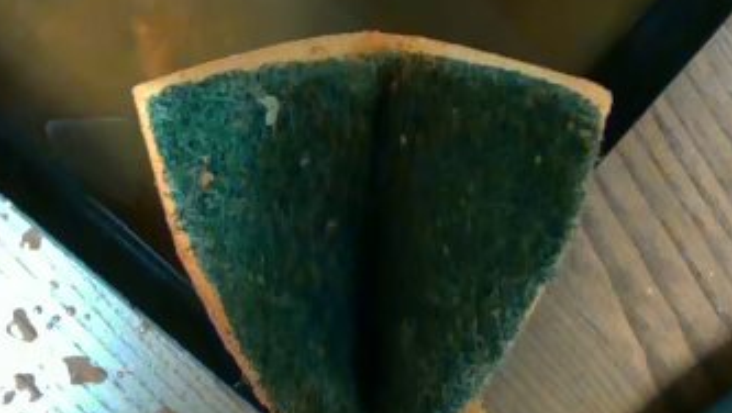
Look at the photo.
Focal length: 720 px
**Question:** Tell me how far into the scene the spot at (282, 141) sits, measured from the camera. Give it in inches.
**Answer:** Approximately 2.9in.

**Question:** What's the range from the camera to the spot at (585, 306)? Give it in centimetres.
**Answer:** Approximately 25.8cm.

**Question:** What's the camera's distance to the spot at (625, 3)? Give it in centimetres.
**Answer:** Approximately 24.2cm.

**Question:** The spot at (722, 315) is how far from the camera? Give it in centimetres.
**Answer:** Approximately 27.3cm.

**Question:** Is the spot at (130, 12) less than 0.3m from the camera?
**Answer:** Yes.

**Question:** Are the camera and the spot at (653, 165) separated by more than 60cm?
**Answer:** No.

